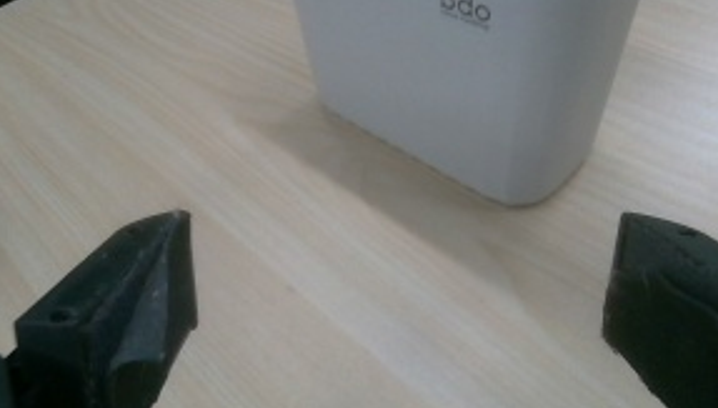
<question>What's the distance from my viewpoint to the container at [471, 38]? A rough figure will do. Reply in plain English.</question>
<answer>In this image, the depth of the container at [471, 38] is roughly 19 cm.</answer>
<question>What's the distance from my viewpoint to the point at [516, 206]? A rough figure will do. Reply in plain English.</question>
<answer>In this image, the depth of the point at [516, 206] is roughly 25 cm.</answer>
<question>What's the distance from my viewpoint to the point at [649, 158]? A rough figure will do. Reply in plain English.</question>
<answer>In this image, the depth of the point at [649, 158] is roughly 26 cm.</answer>
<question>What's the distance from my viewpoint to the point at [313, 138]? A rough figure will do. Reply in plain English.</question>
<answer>In this image, the depth of the point at [313, 138] is roughly 29 cm.</answer>
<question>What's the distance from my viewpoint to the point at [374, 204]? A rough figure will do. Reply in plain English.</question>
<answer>In this image, the depth of the point at [374, 204] is roughly 26 cm.</answer>
